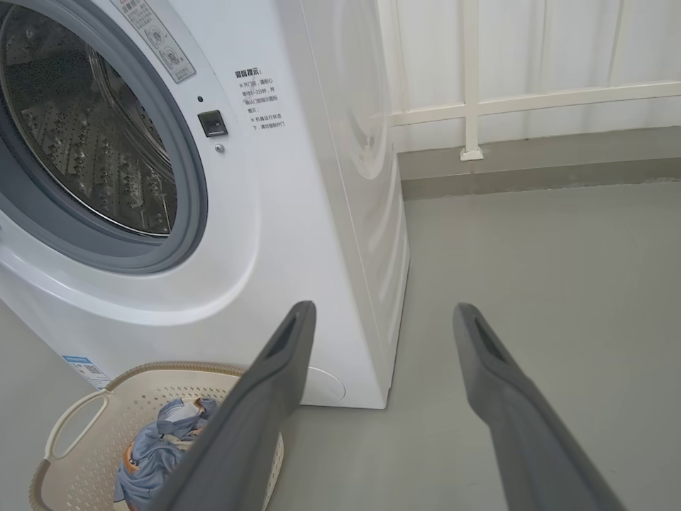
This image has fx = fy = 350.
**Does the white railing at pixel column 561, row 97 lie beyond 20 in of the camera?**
Yes

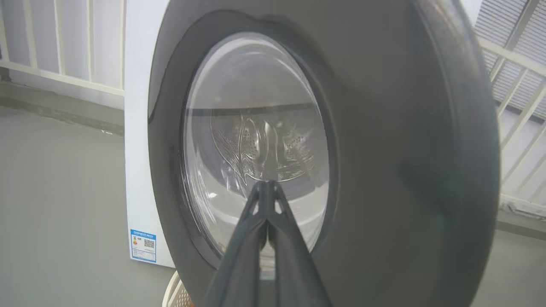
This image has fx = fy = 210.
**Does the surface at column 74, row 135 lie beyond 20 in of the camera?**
Yes

